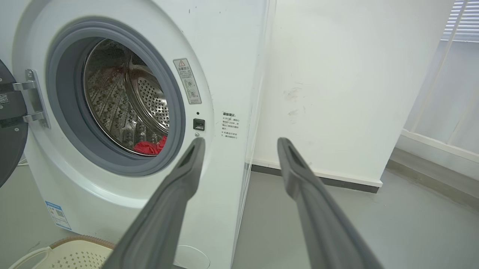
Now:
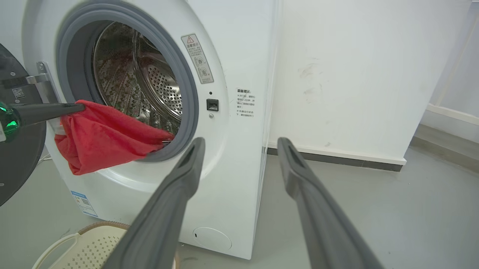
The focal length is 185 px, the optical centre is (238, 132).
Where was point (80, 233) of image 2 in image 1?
[51, 247]
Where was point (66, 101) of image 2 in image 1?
[51, 108]
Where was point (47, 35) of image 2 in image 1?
[39, 44]
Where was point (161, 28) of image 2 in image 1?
[154, 50]
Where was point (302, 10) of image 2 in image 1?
[290, 38]
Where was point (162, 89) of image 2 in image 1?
[150, 102]
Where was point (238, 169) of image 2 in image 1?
[220, 188]
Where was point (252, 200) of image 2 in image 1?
[233, 218]
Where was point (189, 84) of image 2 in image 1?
[178, 103]
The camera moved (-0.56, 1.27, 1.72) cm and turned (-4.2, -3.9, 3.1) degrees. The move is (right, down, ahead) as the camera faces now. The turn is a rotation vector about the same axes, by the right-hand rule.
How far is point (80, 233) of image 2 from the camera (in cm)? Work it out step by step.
In image 1: (51, 247)
Lens distortion: too large to triangulate
Depth by eye ≈ 44.8 cm
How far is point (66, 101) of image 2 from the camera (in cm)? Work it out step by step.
In image 1: (51, 108)
Lens distortion: too large to triangulate
Depth by eye ≈ 43.1 cm
